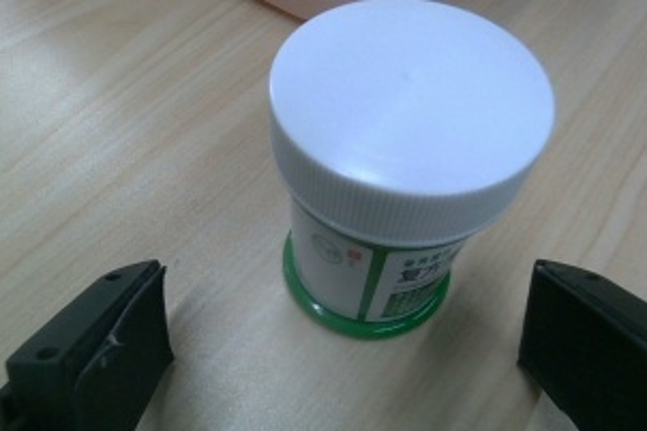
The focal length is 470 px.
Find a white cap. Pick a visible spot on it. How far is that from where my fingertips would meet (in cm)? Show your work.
Where the fingertips would meet: pixel (339, 288), depth: about 11.4 cm
White cap: pixel (412, 91), depth: about 6.5 cm
Forward = object depth - fingertip depth = 6.5 - 11.4 = -4.9 cm
Right of the fingertips: about 0.6 cm
Down from the fingertips: about -3.1 cm
Distance = sqrt(forward^2 + right^2 + down^2) = sqrt((-4.9)^2 + 0.6^2 + (-3.1)^2) = 5.8 cm
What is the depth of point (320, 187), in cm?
6.2
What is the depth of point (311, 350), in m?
0.10
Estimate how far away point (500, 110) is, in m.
0.06
